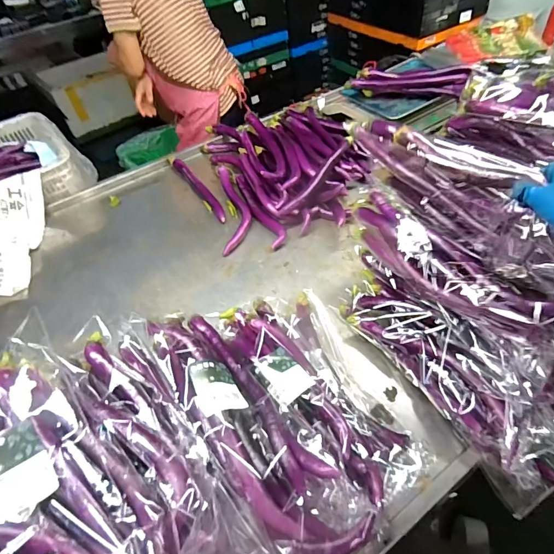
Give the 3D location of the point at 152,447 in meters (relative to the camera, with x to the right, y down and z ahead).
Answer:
(-0.124, 0.172, 0.400)

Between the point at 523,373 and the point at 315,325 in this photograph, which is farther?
the point at 315,325

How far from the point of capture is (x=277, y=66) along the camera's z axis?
6.418ft

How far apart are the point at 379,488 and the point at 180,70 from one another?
4.359 feet

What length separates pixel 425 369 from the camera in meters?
0.59

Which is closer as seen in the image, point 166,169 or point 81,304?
point 81,304

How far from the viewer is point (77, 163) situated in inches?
44.32

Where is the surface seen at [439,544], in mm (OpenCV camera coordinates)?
(479, 788, 1107)

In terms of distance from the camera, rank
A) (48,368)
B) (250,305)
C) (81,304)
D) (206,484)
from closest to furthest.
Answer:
(206,484) → (48,368) → (250,305) → (81,304)

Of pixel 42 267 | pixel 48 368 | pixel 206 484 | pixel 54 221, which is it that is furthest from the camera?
pixel 54 221

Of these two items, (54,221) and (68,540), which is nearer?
(68,540)

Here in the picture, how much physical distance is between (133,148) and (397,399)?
81.68 inches

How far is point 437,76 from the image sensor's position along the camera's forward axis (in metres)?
1.07

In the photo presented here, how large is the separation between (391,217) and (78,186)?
87.7cm

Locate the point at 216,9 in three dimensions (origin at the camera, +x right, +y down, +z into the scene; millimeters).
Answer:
(-239, -1075, 1652)

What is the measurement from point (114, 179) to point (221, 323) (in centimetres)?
67.2

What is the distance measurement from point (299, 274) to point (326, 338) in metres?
0.19

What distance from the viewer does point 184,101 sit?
1.38 m

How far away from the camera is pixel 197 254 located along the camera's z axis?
0.91 metres

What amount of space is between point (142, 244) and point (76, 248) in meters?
0.17

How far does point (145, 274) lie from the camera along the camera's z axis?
89.4 cm

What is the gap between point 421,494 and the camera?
516 mm

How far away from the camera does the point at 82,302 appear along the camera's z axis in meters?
0.83
